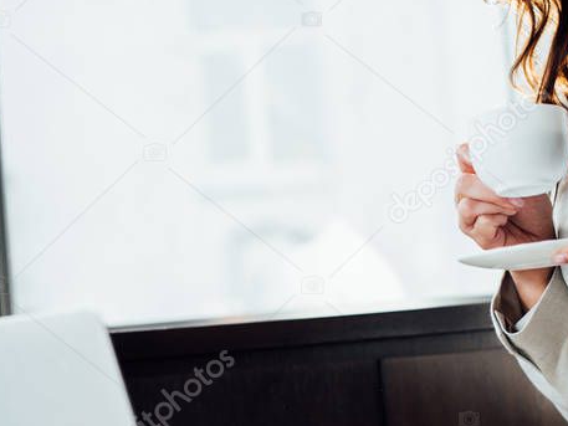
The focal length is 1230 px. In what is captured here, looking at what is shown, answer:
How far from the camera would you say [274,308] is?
7.15 feet

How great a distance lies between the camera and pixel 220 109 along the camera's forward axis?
2212mm

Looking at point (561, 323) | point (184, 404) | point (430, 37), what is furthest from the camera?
point (430, 37)

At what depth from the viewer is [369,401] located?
201 centimetres

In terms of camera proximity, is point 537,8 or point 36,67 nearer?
point 537,8

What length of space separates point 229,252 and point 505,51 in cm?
66

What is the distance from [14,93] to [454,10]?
0.82 metres

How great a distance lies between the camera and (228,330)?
6.37 feet

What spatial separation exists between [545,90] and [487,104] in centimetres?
63

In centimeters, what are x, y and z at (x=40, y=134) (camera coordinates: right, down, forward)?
(-42, -14, 218)

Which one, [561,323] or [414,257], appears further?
[414,257]

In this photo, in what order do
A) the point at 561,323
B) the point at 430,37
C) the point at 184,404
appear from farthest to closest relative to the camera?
the point at 430,37
the point at 184,404
the point at 561,323

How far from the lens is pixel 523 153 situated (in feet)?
4.46

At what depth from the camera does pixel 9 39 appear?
7.15ft

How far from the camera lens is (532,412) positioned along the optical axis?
6.75 ft

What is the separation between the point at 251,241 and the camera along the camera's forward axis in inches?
86.5

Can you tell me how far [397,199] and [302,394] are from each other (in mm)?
449

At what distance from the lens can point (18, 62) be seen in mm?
2179

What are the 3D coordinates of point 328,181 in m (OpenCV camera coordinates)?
(0.08, -0.06, 2.23)

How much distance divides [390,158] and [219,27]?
0.39 m

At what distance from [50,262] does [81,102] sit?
0.93 feet

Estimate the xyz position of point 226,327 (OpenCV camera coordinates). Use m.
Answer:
(-0.09, 0.18, 1.94)

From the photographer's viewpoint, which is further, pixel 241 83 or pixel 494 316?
pixel 241 83
